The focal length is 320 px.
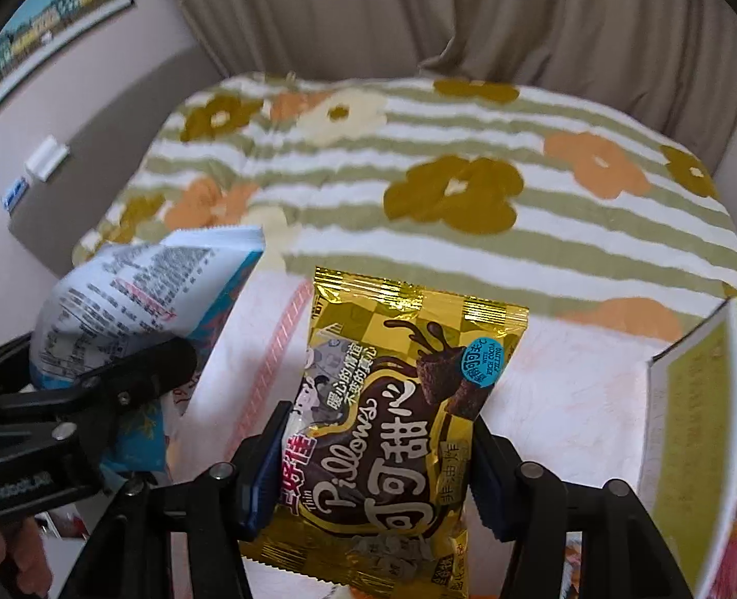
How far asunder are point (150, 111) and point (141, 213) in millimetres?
570

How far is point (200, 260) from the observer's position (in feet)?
0.352

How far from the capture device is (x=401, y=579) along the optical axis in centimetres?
7.3

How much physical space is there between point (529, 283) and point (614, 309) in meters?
0.155

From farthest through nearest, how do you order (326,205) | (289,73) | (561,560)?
(289,73), (326,205), (561,560)

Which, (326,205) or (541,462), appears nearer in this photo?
(541,462)

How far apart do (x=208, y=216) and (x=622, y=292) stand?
89.7cm

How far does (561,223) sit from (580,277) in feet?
0.416

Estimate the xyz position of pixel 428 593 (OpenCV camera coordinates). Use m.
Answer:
(0.020, 0.098, 0.070)

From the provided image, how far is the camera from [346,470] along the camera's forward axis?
8.1 centimetres

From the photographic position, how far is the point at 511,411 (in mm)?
208

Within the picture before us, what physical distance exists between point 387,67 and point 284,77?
49.7 cm

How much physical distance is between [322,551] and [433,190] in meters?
0.623

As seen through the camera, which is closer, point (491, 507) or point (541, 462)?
point (491, 507)

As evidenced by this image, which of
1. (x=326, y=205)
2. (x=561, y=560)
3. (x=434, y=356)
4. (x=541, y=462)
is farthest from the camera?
(x=326, y=205)

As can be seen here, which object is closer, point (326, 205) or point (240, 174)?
point (326, 205)

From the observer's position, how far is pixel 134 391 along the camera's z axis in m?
0.080

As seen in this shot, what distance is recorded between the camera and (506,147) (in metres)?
0.648

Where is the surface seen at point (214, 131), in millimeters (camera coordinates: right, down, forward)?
(-510, -574, 863)

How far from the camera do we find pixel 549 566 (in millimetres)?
36

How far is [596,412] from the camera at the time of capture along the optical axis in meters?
0.189

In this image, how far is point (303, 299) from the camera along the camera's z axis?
0.993ft

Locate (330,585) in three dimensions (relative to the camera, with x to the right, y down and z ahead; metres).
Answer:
(-0.030, 0.210, 0.162)
